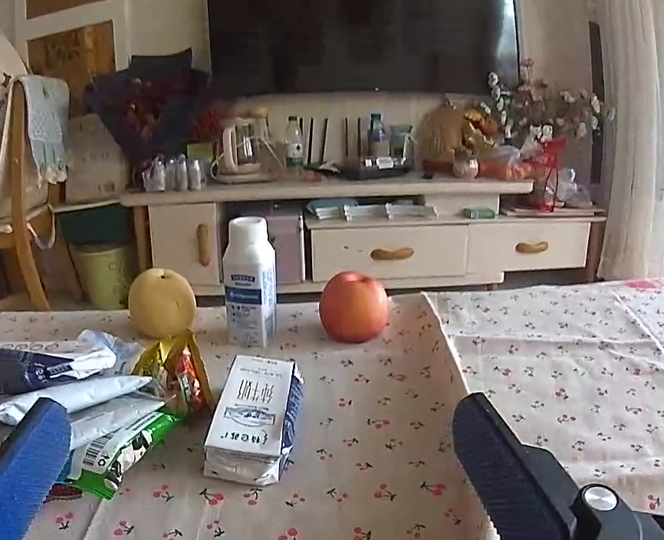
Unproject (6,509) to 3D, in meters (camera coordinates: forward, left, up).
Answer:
(0.064, 0.059, -0.046)

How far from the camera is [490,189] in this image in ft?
5.22

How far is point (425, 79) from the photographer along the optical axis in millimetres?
1709

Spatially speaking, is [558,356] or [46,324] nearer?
[558,356]

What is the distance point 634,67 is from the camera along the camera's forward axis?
1.38m

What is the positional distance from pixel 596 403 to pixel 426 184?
126.9 cm

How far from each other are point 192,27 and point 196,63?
147 millimetres

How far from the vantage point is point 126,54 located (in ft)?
5.26

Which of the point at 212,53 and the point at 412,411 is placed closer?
the point at 412,411

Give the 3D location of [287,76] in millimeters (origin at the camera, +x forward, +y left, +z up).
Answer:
(1662, 150, 724)

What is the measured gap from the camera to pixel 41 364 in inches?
10.47

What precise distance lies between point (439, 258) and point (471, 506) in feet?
4.59

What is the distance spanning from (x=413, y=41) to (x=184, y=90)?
0.89m

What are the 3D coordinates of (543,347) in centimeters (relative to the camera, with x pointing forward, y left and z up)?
(48.6, -23.8, -8.4)

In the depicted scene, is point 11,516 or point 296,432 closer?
point 11,516

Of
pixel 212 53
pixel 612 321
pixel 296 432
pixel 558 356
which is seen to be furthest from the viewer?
pixel 212 53

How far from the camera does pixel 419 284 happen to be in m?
1.66

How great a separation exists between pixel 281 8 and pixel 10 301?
165.3 cm

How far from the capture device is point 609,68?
60.40 inches

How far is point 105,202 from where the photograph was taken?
5.074 ft

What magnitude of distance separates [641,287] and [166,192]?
138.9 centimetres

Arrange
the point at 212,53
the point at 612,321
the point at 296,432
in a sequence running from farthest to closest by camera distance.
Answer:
the point at 212,53, the point at 612,321, the point at 296,432

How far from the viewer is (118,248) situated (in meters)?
1.61
